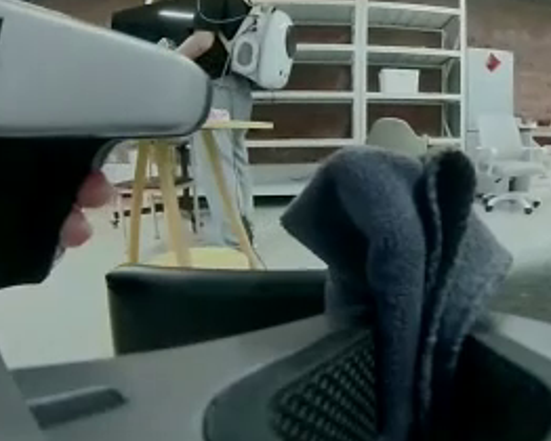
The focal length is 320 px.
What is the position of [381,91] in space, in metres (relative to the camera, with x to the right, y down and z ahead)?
(0.880, -1.143, 2.555)

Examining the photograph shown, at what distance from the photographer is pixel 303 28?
3014 mm

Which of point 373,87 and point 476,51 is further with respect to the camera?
point 373,87

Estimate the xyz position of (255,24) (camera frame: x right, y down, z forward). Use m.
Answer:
(-0.164, -0.950, 1.464)

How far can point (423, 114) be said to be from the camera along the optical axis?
2979 mm

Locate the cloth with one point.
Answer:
[396,253]

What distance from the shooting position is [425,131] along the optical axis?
119.06 inches

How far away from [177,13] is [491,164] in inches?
107.22

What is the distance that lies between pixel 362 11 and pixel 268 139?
1.465 m

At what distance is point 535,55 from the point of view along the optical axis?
8.332 feet

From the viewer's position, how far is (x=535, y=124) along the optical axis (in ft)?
8.532

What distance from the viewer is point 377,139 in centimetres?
213.1

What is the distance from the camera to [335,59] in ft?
9.437

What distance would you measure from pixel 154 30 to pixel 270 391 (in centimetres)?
282.2

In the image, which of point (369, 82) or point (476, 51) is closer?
point (476, 51)

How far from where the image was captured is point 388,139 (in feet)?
6.825

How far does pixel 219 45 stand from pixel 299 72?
1.802 meters
